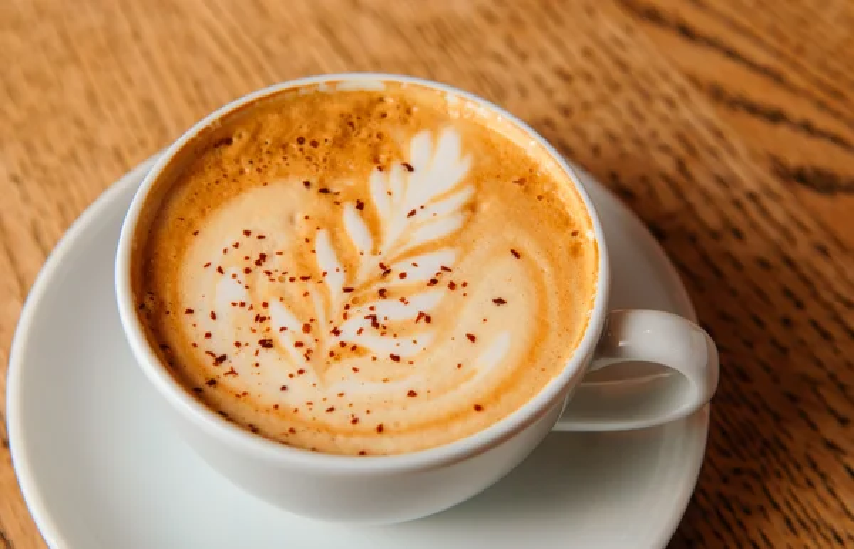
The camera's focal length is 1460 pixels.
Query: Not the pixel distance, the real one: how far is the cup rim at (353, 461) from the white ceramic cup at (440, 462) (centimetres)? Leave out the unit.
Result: 1.7
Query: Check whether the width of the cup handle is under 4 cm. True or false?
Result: True.
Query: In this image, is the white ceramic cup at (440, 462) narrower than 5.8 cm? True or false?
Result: False.
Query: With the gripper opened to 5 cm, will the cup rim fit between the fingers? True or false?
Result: False.
